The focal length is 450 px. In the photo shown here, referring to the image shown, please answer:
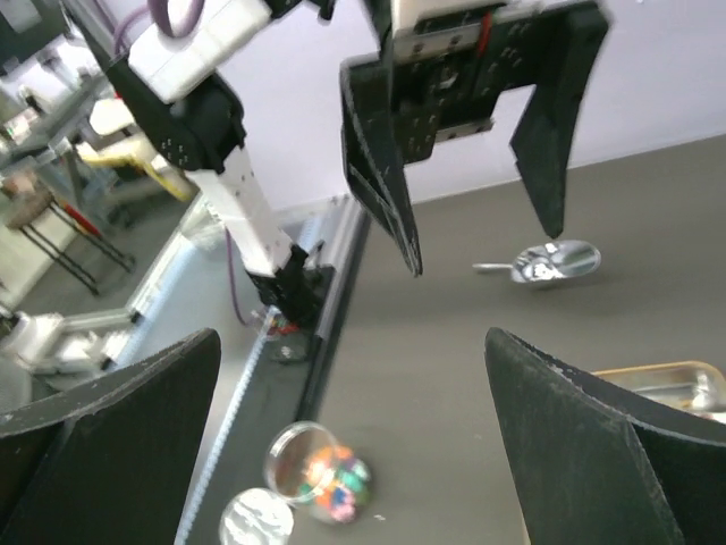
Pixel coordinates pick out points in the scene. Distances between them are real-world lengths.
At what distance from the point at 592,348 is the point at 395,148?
403 mm

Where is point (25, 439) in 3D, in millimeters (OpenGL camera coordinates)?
(-48, -23, -63)

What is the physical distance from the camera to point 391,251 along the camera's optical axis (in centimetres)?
78.2

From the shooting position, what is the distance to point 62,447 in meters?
0.070

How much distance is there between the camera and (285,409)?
657 millimetres

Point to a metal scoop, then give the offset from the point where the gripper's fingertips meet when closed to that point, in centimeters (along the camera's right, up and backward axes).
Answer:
(550, 260), offset (24.4, 4.0, -41.7)

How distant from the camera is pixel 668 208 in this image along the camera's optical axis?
0.589 metres

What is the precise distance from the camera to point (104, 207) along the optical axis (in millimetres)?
3755

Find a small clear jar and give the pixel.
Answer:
(327, 472)

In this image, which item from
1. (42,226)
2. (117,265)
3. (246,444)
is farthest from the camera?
(42,226)

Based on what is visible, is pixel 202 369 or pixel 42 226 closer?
pixel 202 369

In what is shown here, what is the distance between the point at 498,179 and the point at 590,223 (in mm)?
260

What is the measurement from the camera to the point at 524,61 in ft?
0.783

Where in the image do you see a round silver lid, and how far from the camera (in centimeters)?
[254, 518], 55.1 centimeters

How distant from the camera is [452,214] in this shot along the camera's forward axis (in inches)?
30.55

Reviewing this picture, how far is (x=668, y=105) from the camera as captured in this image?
2.252 ft

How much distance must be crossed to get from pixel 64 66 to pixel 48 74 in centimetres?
15.1

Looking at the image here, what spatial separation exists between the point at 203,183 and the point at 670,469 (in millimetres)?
532

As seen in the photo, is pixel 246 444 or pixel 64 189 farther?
pixel 64 189

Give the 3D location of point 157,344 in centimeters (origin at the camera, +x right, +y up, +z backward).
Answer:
(-42.5, -14.1, -91.3)
